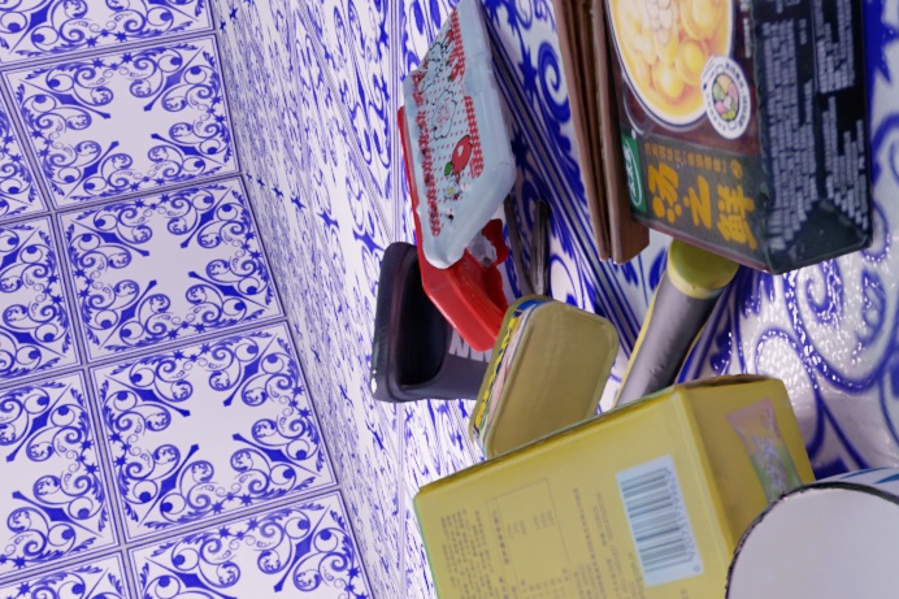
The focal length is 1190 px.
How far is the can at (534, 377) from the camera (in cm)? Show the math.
Edges: (542, 296), (485, 459)
True span ~ 9.6 cm
Span in pixels = sqrt((542 - 485)**2 + (459 - 296)**2) = 173 px
Depth = focal length * true span / span in pixels = 1190 * 9.6 / 173 = 66.0 cm
